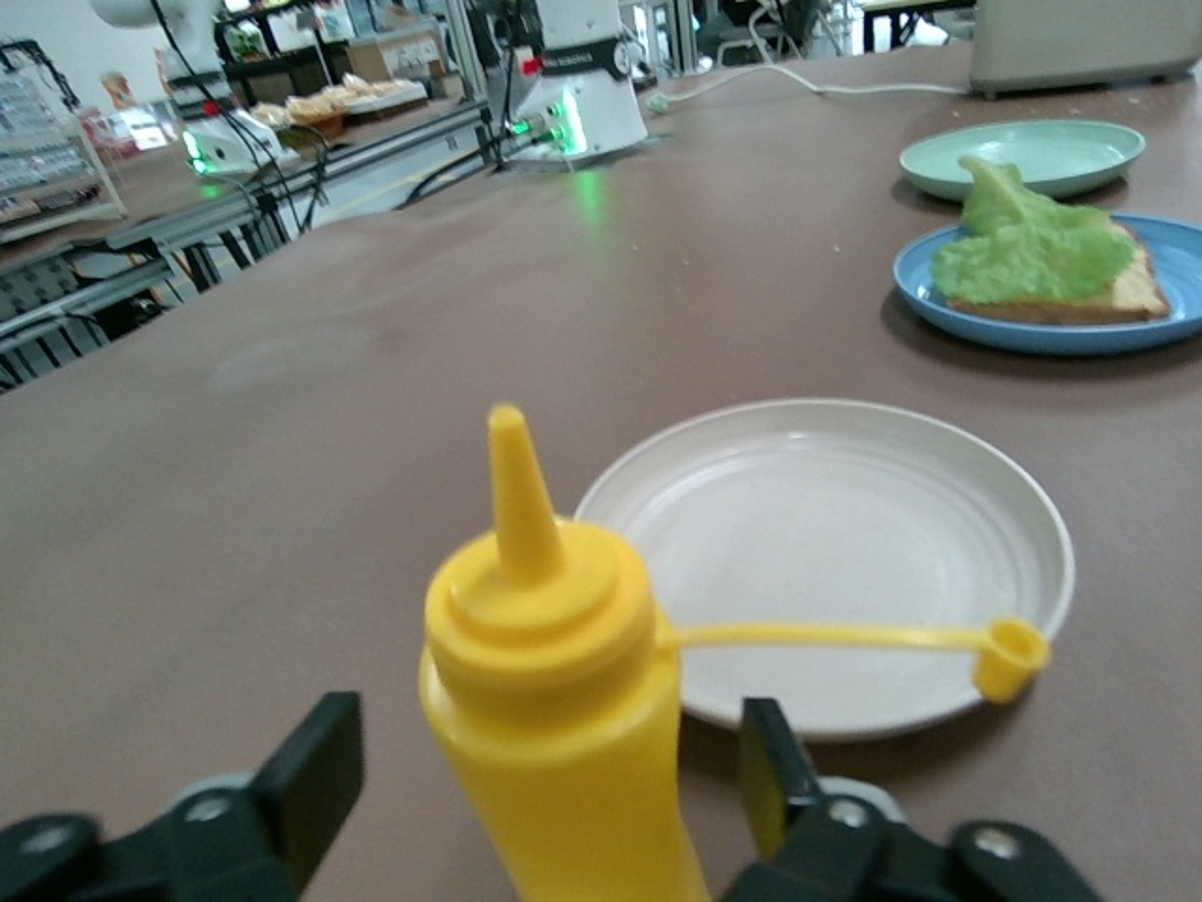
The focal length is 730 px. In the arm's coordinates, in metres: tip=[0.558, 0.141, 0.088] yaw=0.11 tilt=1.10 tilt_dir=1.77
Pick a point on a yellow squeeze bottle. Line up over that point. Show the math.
Yellow squeeze bottle: at (549, 662)
Spot straight below the gripper: (558, 719)
Offset right in the picture ≈ 0.010 m
Offset up in the picture ≈ -0.024 m (as if seen from straight overhead; perspective puts the point's pixel above the landing spot)
Picture right, in the arm's axes = (cos(yaw), sin(yaw)) = (cos(0.11), sin(0.11)) = (0.994, 0.110)
Picture up, in the arm's axes = (-sin(yaw), cos(yaw)) = (-0.110, 0.994)
Move = offset right × picture right + offset up × picture up = 0.010 × (0.994, 0.110) + (-0.024) × (-0.110, 0.994) = (0.013, -0.023) m
New position = tip + move = (0.558, 0.141) + (0.013, -0.023) = (0.571, 0.118) m
Distance to move = √(0.013² + (-0.023)²) = 0.026 m
Lined up before moving (within 0.02 m)? 0.026 ≥ 0.02, so no
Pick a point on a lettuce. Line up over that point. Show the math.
Lettuce: at (1033, 245)
Spot straight below the gripper: (558, 719)
Offset right in the picture ≈ 0.279 m
Offset up in the picture ≈ 0.339 m
Picture right, in the arm's axes = (cos(yaw), sin(yaw)) = (cos(0.11), sin(0.11)) = (0.994, 0.110)
Picture up, in the arm's axes = (-sin(yaw), cos(yaw)) = (-0.110, 0.994)
Move = offset right × picture right + offset up × picture up = 0.279 × (0.994, 0.110) + 0.339 × (-0.110, 0.994) = (0.240, 0.368) m
New position = tip + move = (0.558, 0.141) + (0.240, 0.368) = (0.798, 0.509) m
Distance to move = √(0.240² + 0.368²) = 0.439 m
Lined up before moving (within 0.02 m)? 0.439 ≥ 0.02, so no
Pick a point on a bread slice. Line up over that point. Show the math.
Bread slice: at (1133, 299)
Spot straight below the gripper: (558, 719)
Offset right in the picture ≈ 0.310 m
Offset up in the picture ≈ 0.286 m
Picture right, in the arm's axes = (cos(yaw), sin(yaw)) = (cos(0.11), sin(0.11)) = (0.994, 0.110)
Picture up, in the arm's axes = (-sin(yaw), cos(yaw)) = (-0.110, 0.994)
Move = offset right × picture right + offset up × picture up = 0.310 × (0.994, 0.110) + 0.286 × (-0.110, 0.994) = (0.277, 0.318) m
New position = tip + move = (0.558, 0.141) + (0.277, 0.318) = (0.835, 0.459) m
Distance to move = √(0.277² + 0.318²) = 0.422 m
Lined up before moving (within 0.02 m)? 0.422 ≥ 0.02, so no
